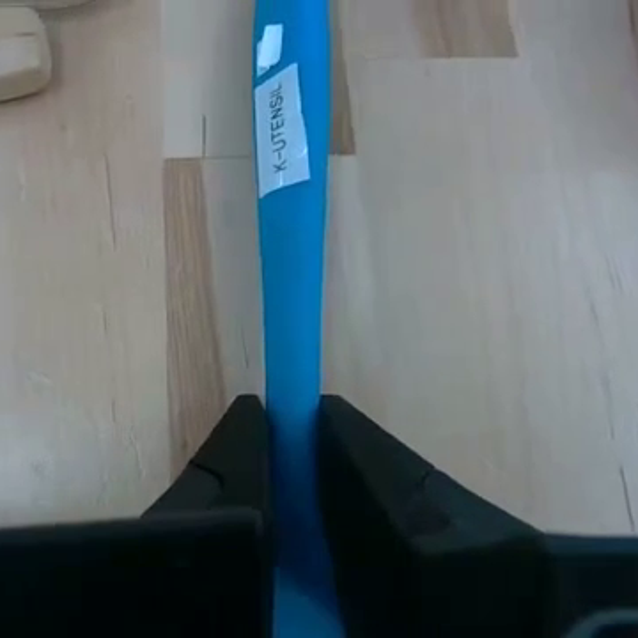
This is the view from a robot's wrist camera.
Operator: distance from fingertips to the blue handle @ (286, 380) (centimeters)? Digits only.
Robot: 2.0
